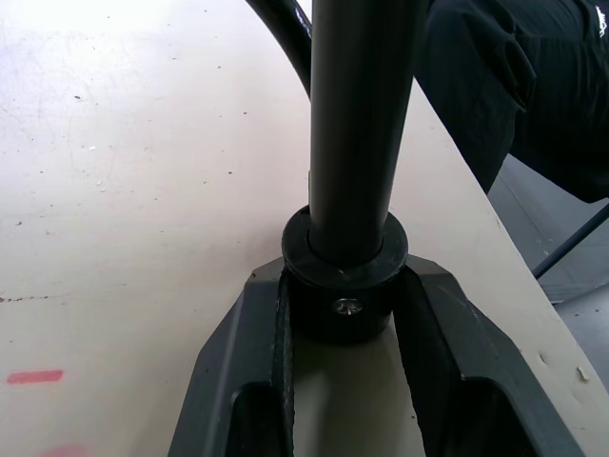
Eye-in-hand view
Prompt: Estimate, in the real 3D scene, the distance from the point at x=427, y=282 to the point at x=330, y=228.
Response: roughly 22 millimeters

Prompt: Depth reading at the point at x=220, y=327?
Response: It's roughly 70 millimeters from the lens.

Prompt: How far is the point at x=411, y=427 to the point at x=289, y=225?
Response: Looks like 53 millimeters.

